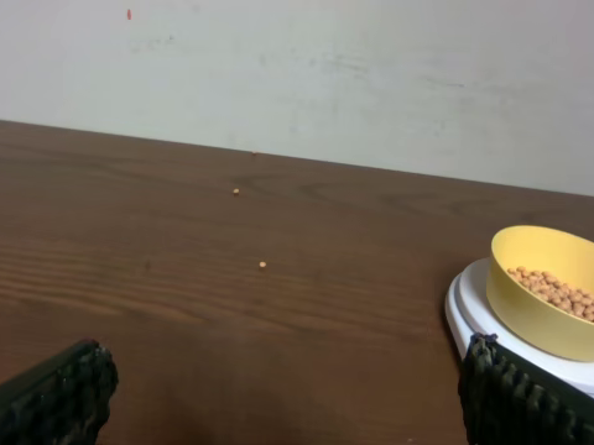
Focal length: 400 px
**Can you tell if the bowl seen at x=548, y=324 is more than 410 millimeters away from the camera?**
no

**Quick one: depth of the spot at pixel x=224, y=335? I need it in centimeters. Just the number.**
30.6

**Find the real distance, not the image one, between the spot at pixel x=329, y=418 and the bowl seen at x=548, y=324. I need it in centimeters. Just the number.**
15.9

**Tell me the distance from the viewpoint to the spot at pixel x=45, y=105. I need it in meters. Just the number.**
0.573

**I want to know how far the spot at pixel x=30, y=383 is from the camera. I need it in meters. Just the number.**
0.069

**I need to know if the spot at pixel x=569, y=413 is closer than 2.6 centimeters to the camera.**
no

